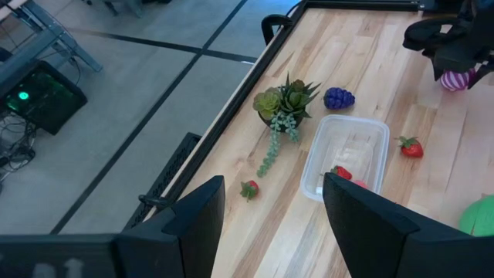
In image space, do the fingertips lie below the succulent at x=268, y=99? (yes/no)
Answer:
yes
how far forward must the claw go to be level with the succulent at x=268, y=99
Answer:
about 0.416 meters
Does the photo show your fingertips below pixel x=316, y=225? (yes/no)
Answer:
no
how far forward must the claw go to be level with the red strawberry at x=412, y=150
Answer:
about 0.305 meters
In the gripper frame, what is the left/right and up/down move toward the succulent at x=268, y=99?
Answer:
right by 0.027 meters, then down by 0.038 meters
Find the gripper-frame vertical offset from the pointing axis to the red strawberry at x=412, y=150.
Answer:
down by 0.106 meters
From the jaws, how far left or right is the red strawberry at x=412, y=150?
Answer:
right by 0.272 meters
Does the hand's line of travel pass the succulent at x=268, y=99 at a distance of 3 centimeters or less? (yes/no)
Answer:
no
